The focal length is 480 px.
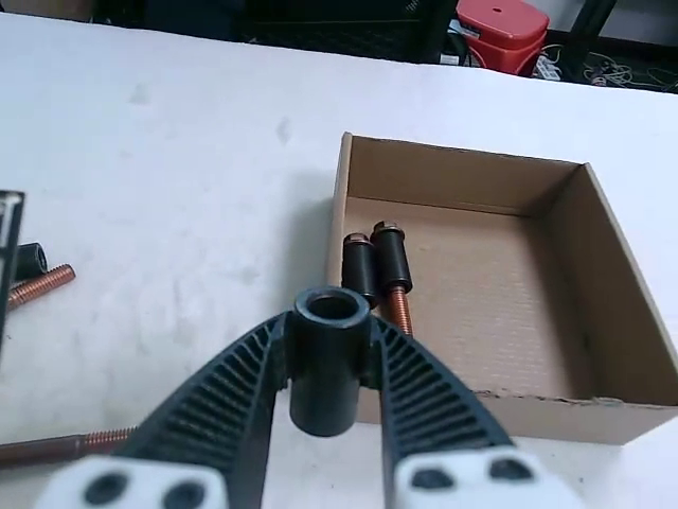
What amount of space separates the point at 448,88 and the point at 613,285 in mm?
239

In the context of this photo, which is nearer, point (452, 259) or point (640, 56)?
point (452, 259)

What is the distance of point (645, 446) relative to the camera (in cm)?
23.2

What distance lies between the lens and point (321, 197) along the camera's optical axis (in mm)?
318

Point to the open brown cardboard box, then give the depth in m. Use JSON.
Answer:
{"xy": [456, 171], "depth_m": 0.298}

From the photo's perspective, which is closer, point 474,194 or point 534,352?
point 534,352

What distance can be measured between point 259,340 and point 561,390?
7.41 inches

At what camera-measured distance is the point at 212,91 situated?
1.245 ft

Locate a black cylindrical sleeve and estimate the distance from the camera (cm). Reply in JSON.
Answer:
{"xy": [331, 371], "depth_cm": 12.6}

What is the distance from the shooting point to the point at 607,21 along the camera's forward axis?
7.000 ft

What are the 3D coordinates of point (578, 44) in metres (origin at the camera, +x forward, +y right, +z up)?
(2.134, 1.025, 0.937)

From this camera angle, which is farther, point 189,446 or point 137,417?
point 137,417

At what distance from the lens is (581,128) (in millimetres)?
404

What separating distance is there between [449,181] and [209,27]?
1.567 ft

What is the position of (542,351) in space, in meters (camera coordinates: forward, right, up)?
(0.259, 0.105, -0.052)

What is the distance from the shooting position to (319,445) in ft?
0.713

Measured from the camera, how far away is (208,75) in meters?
0.393

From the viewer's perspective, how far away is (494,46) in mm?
1475

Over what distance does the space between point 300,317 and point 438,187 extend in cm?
20.4
